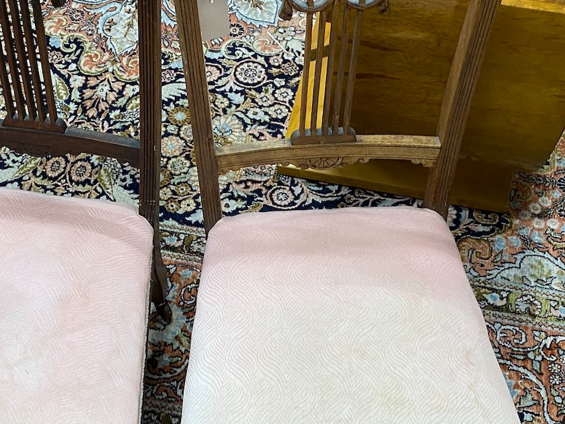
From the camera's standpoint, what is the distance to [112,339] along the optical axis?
109 cm

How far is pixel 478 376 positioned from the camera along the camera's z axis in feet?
3.56

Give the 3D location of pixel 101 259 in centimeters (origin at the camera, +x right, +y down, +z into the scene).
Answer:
(-28, 7, 117)

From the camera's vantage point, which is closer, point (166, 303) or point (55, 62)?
point (166, 303)

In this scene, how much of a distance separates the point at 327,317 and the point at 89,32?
4.35 ft

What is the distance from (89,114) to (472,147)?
94 cm

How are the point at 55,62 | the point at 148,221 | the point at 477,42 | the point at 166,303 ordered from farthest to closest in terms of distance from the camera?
the point at 55,62 > the point at 166,303 > the point at 148,221 > the point at 477,42

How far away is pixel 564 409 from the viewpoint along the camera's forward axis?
60.2 inches

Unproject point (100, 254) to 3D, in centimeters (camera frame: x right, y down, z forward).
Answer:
(-28, 7, 117)

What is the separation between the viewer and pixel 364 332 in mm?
1106

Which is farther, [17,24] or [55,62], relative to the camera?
[55,62]

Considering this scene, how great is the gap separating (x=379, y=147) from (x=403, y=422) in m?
0.42

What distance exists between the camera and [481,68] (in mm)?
1509

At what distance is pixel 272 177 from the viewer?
1848 mm

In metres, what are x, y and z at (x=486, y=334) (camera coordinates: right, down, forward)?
(0.30, 0.18, 1.13)

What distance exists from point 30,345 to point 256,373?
0.33 m

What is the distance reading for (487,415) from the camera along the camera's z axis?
3.44 feet

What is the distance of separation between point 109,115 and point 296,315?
102 cm

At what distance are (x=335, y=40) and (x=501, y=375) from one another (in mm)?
532

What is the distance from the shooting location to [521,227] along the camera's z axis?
5.88 ft

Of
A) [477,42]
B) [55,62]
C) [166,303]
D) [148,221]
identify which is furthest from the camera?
[55,62]

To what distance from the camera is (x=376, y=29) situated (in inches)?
57.7
